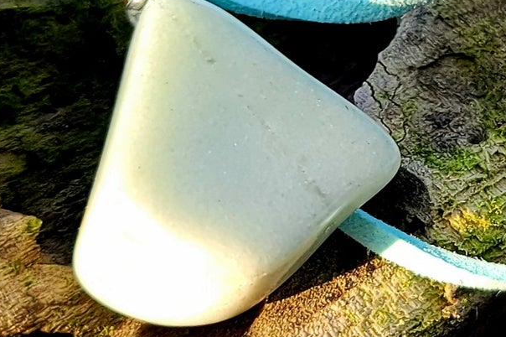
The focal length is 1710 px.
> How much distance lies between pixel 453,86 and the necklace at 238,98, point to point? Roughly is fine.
Pixel 453,86 and the necklace at 238,98 are 29 mm apart.
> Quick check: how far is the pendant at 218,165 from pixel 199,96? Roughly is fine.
The segment joining the pendant at 218,165 and pixel 199,96 has a length of 8 mm.
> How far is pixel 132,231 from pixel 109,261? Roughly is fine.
The distance of pixel 132,231 from pixel 109,261 is about 4 mm.
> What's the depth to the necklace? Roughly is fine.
The estimated depth of the necklace from the camera is 192 mm.
